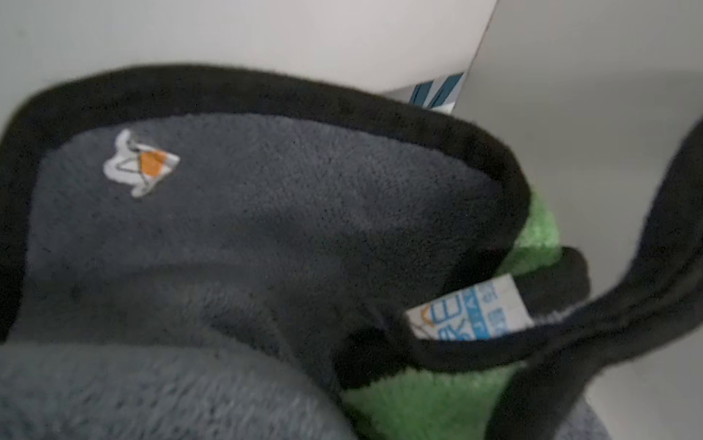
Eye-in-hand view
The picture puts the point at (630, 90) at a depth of 105 mm.
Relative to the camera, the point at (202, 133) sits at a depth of 116 mm.
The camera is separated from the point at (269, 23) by 107 mm.
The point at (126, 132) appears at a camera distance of 106 mm.
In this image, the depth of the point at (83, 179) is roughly 107 mm.
